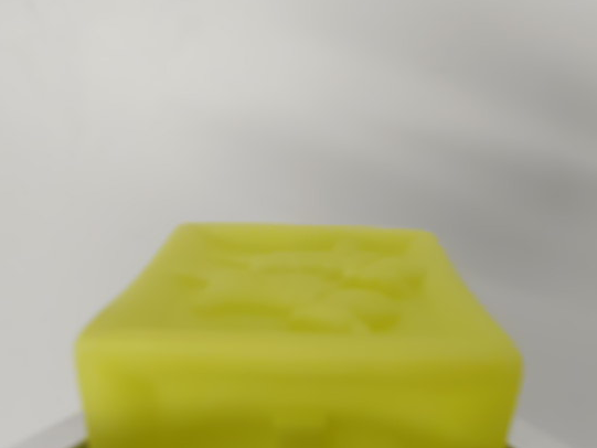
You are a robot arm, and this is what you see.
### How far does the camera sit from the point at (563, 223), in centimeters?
33.9cm

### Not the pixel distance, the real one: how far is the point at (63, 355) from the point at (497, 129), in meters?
0.306m

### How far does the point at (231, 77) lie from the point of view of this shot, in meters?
0.319m

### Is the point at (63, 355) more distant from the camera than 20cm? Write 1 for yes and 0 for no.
1

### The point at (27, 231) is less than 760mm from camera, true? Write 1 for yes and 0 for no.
1

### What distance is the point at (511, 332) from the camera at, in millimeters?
358mm

